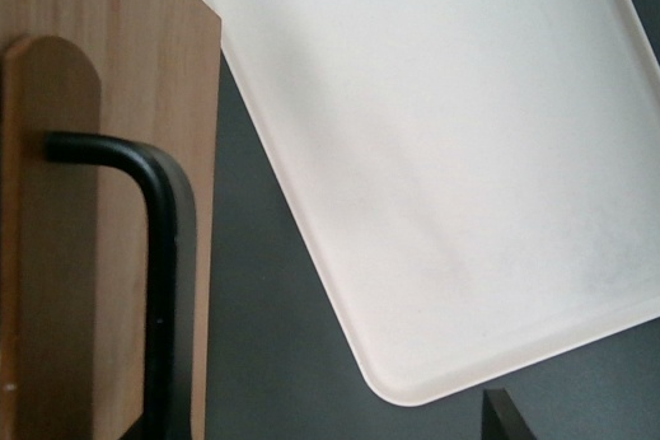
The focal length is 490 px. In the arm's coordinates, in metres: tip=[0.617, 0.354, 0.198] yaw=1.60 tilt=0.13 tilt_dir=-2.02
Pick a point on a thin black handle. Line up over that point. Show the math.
Thin black handle: pixel (167, 307)
Going straight down, the gripper lands at: (385, 282)
Offset right in the image: about -0.029 m
Offset up in the image: about 0.039 m, ignoring height (the point only appears below the landing spot because of the viewpoint)
Image right, in the arm's axes = (cos(yaw), sin(yaw)) = (cos(1.60), sin(1.60)) = (-0.029, 1.000)
Image up, in the arm's axes = (-sin(yaw), cos(yaw)) = (-1.000, -0.029)
Move = offset right * image right + offset up * image up = -0.029 * (-0.029, 1.000) + 0.039 * (-1.000, -0.029) = (-0.038, -0.030) m
Target = tip + move = (0.617, 0.354) + (-0.038, -0.030) = (0.579, 0.324) m
Distance to move = sqrt((-0.038)^2 + (-0.030)^2) = 0.048 m
Lined up before moving (within 0.02 m)? 0.048 >= 0.02, so no
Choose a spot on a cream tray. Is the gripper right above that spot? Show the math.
Cream tray: pixel (460, 140)
Going straight down, the gripper lands at: (385, 282)
Offset right in the image: about 0.056 m
Offset up in the image: about 0.101 m
Image right, in the arm's axes = (cos(yaw), sin(yaw)) = (cos(1.60), sin(1.60)) = (-0.029, 1.000)
Image up, in the arm's axes = (-sin(yaw), cos(yaw)) = (-1.000, -0.029)
Move = offset right * image right + offset up * image up = 0.056 * (-0.029, 1.000) + 0.101 * (-1.000, -0.029) = (-0.103, 0.053) m
Target = tip + move = (0.617, 0.354) + (-0.103, 0.053) = (0.514, 0.407) m
Distance to move = sqrt((-0.103)^2 + 0.053^2) = 0.116 m
Lined up (within 0.02 m)? 0.116 >= 0.02, so no
